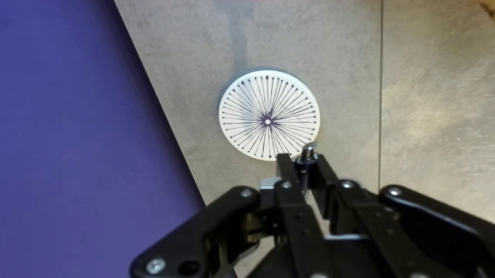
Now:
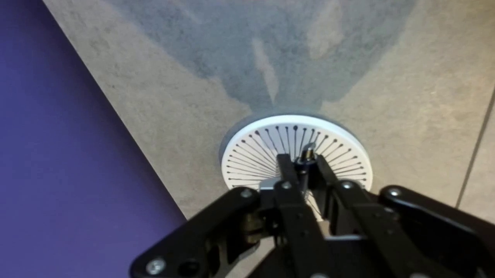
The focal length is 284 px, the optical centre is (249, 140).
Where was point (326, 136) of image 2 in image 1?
[287, 82]
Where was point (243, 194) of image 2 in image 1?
on the gripper
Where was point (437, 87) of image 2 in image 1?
[348, 47]
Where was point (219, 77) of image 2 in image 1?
[219, 45]
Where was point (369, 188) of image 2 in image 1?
[318, 124]
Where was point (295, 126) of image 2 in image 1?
[267, 76]
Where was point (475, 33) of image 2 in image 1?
[361, 12]
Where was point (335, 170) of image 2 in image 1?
[295, 113]
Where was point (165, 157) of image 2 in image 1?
[178, 111]
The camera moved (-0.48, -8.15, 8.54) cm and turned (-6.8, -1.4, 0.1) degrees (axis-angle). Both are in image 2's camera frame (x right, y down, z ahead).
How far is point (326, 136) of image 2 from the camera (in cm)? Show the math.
In image 1: (287, 82)
Lens distortion: small
With the camera's turn undone = (287, 82) rotated by (6.8, 1.4, -0.1) degrees = (295, 45)
Parallax in y = 45 − 136 = -91 px
Pixels from centre = 45 − 140 = -95 px
Depth = (focal length × move down − pixels from centre × move ahead) / parallax = (284 × (-8.15) − (-95) × 8.54) / (-91) = (-2314.6 − (-811.3)) / (-91) = -1503.3 / (-91) = 16.5 cm
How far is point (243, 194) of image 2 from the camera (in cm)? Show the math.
In image 1: it moves with the camera, so can't triangulate
Estimated depth ≈ 11.7 cm
